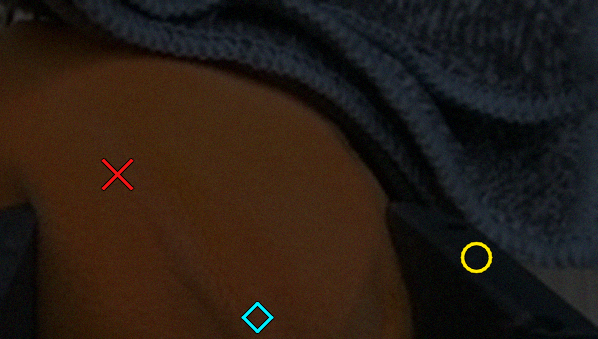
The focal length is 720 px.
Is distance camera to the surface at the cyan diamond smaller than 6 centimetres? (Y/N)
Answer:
N
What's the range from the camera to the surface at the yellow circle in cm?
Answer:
The distance between the lens and the surface at the yellow circle is 8.7 centimetres.
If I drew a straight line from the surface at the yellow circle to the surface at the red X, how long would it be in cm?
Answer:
The distance from the surface at the yellow circle to the surface at the red X is 4.2 centimetres.
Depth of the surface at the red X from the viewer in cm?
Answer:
Along the camera's viewing axis, the surface at the red X is 8.5 centimetres out.
